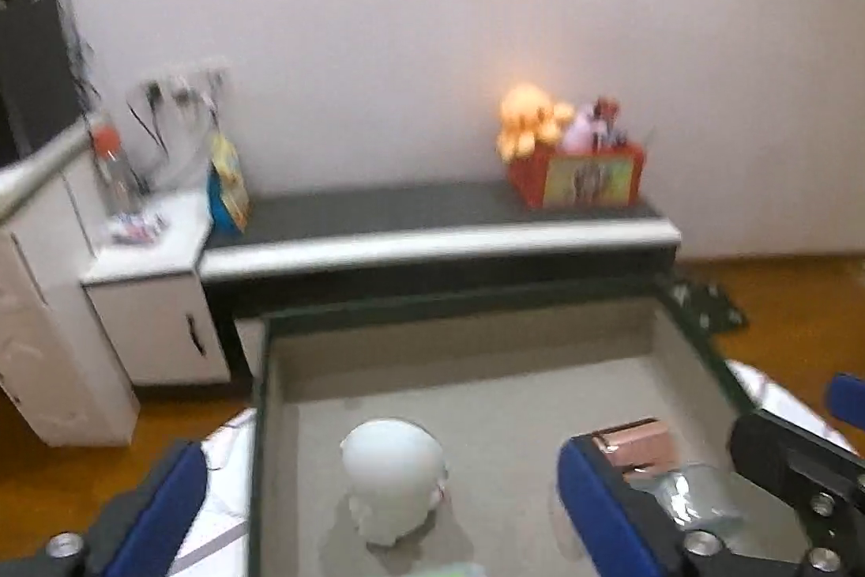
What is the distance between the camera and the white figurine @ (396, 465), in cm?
19.9 cm from the camera.
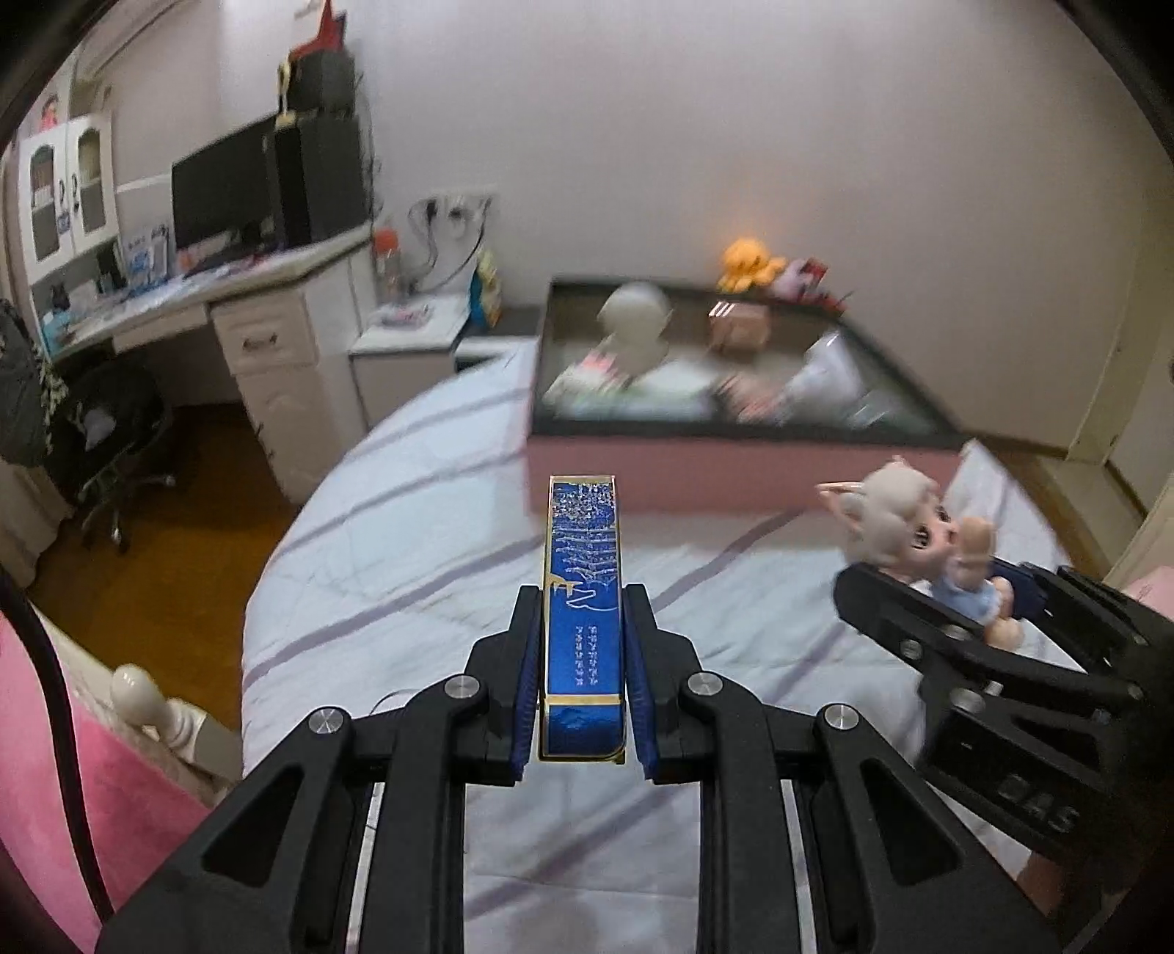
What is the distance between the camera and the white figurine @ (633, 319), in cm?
30.0 cm from the camera.
